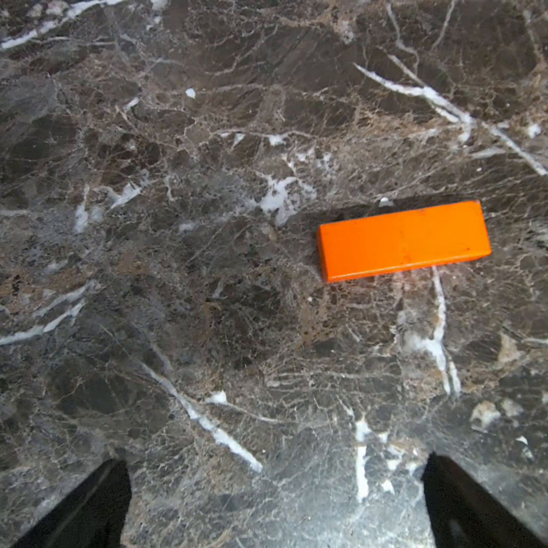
The horizontal and vertical correction to target the orange block at (x=388, y=243) is 6 cm to the right and 3 cm up.
The image puts the orange block at (x=388, y=243) at a depth of 18 cm.
